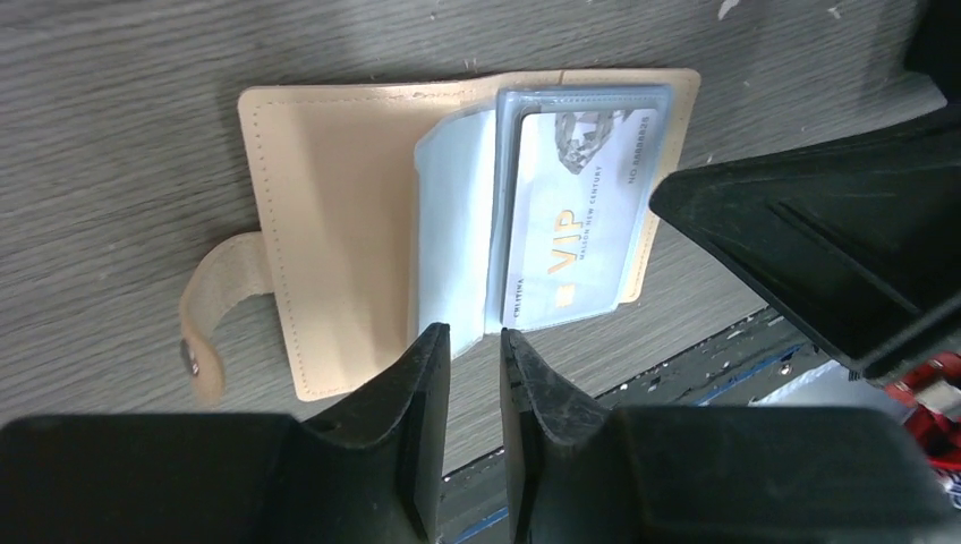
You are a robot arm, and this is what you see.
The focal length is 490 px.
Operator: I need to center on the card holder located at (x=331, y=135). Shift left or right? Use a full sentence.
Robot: With respect to the fingers, the card holder located at (x=331, y=135) is located on the left.
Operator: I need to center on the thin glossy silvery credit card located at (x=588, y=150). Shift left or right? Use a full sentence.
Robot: With respect to the fingers, the thin glossy silvery credit card is located on the right.
